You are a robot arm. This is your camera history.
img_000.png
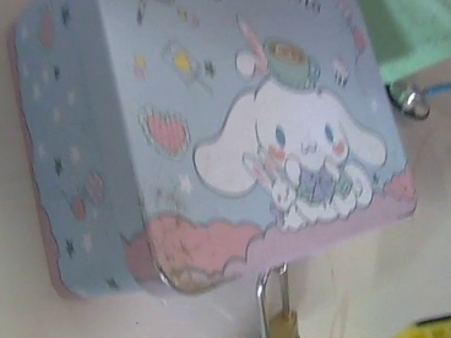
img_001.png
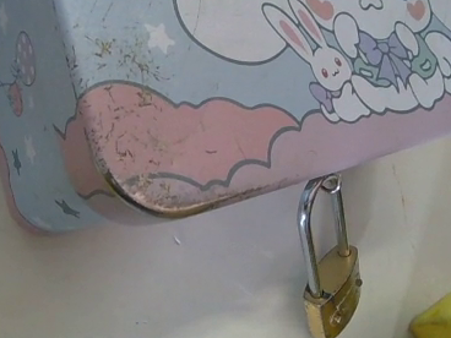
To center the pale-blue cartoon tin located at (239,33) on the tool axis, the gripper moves zero inches to the right and two inches up.
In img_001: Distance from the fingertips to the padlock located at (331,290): four inches.
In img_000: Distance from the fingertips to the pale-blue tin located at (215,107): four inches.
